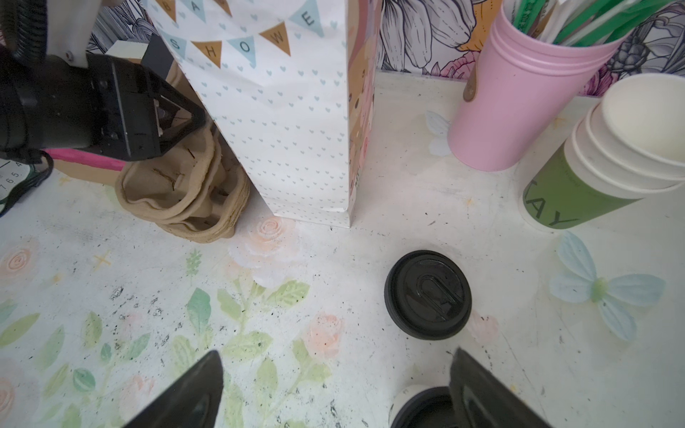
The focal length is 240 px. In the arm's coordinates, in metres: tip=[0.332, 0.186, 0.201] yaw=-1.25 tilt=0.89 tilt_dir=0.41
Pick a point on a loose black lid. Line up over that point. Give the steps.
Loose black lid: at (428, 294)
Spot straight below the gripper: (352, 347)
Offset right in the image ~ 0.082 m
Offset up in the image ~ 0.047 m
Image right, in the arm's axes = (cos(yaw), sin(yaw)) = (cos(-1.25), sin(-1.25)) = (0.315, -0.949)
Image up, in the arm's axes = (-sin(yaw), cos(yaw)) = (0.949, 0.315)
Move = offset right * image right + offset up * image up = 0.082 * (0.315, -0.949) + 0.047 * (0.949, 0.315) = (0.070, -0.063) m
Goal = tip + move = (0.332, 0.186) + (0.070, -0.063) = (0.402, 0.123) m
Distance to move = sqrt(0.070**2 + (-0.063)**2) = 0.094 m
Lined up to begin with (within 0.02 m)? 0.094 >= 0.02, so no
